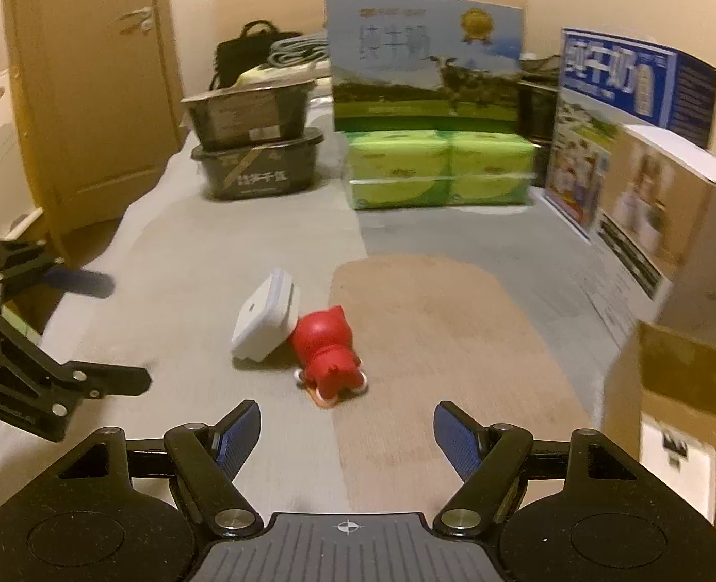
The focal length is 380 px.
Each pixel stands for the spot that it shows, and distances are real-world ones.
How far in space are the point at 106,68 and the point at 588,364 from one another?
194.3 centimetres

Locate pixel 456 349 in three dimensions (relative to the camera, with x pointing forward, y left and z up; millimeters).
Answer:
(305, -80, -46)

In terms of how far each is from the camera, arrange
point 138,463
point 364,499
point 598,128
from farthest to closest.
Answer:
1. point 598,128
2. point 364,499
3. point 138,463

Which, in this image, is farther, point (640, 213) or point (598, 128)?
point (598, 128)

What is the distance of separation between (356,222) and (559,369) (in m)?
0.298

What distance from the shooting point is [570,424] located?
23.8cm

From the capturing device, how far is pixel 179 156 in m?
0.824

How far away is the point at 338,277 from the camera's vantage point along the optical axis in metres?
0.388

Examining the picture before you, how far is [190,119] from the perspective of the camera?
0.504 metres

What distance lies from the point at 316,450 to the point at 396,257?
23.5cm

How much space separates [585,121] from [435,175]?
22.2 cm

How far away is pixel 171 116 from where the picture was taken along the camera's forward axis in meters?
1.444

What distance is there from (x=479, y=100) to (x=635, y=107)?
0.744 ft

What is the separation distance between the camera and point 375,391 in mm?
274

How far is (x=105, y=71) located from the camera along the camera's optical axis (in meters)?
1.251

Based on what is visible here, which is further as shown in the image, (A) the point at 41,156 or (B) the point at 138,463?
(A) the point at 41,156

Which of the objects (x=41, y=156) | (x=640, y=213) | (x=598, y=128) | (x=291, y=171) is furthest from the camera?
(x=41, y=156)

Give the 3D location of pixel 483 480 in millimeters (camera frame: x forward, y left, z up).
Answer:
(67, -25, -37)

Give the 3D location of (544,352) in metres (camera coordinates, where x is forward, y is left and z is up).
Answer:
(0.297, -0.158, -0.050)

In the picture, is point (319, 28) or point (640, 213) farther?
point (319, 28)

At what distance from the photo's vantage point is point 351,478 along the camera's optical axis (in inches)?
8.60

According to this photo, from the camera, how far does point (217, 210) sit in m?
0.535

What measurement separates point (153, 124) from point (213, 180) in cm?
128.1
